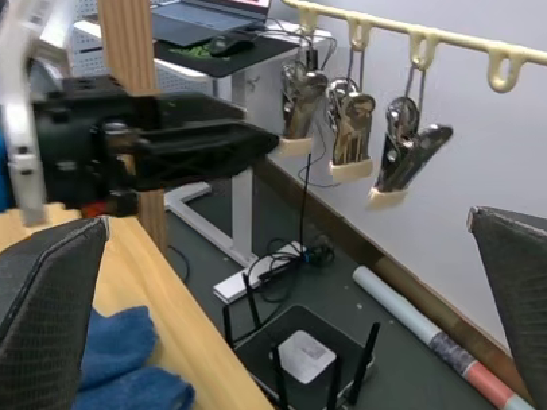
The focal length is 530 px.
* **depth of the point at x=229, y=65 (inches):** 43.4
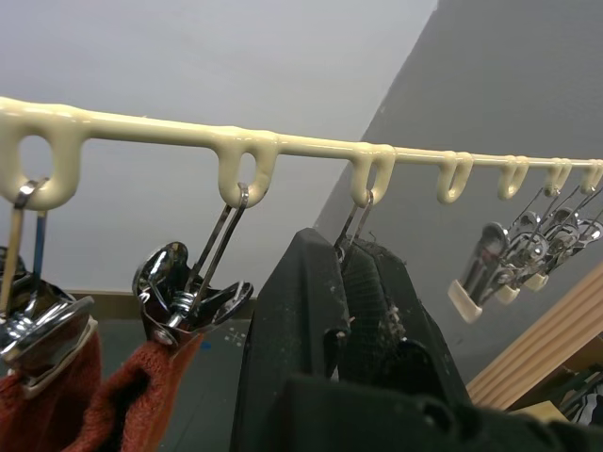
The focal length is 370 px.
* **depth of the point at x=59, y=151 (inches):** 3.2
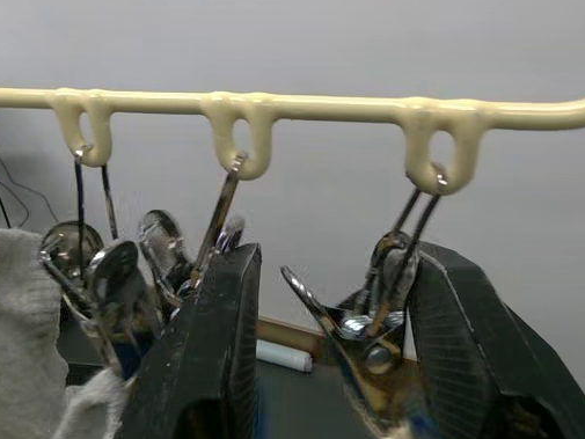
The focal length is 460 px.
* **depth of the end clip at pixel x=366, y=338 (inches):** 3.8
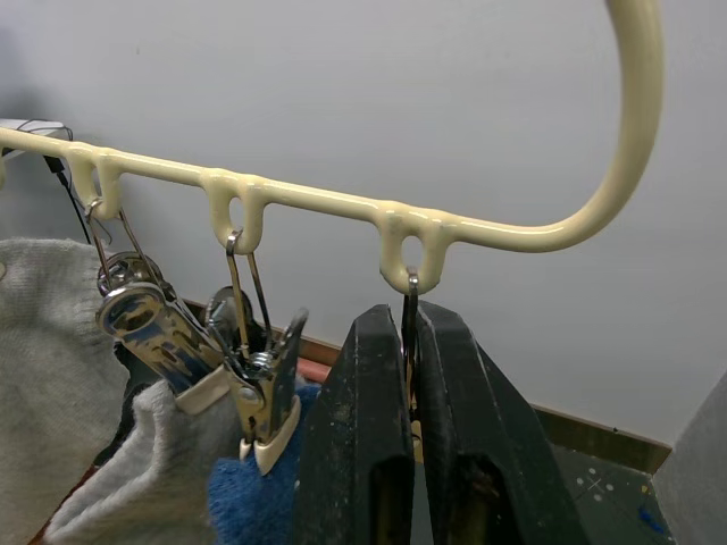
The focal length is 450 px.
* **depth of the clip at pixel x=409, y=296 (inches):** 3.7
